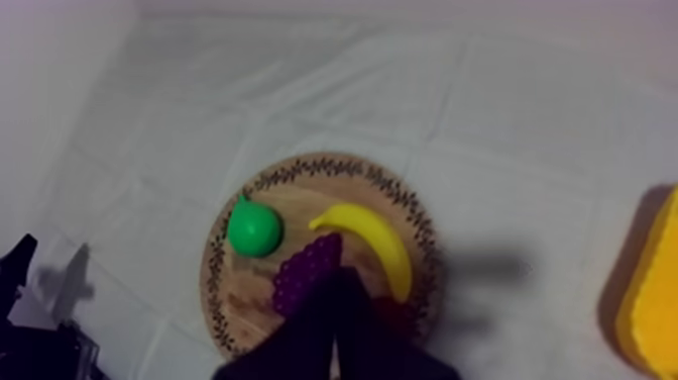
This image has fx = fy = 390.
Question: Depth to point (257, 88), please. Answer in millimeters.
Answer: 581

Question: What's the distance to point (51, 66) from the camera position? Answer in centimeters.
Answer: 65.0

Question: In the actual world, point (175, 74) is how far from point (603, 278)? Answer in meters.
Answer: 0.742

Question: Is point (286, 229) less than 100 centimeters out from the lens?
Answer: Yes.

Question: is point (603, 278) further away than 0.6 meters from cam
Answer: No.

